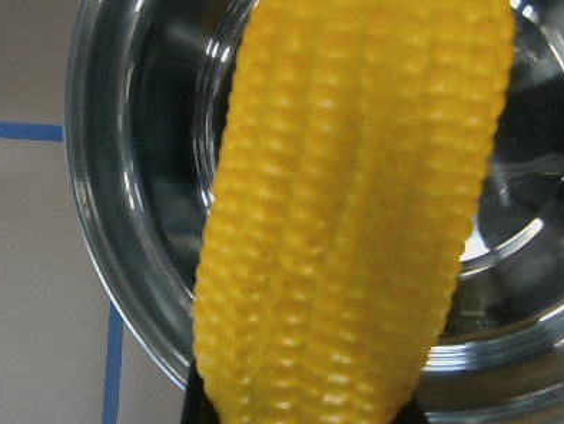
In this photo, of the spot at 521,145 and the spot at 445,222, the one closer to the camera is the spot at 445,222.
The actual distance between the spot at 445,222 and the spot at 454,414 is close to 13.9 centimetres.
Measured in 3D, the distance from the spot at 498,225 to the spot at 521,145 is 3.6 centimetres.
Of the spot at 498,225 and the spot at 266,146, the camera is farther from the spot at 498,225.
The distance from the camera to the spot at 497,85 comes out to 11.4 centimetres.
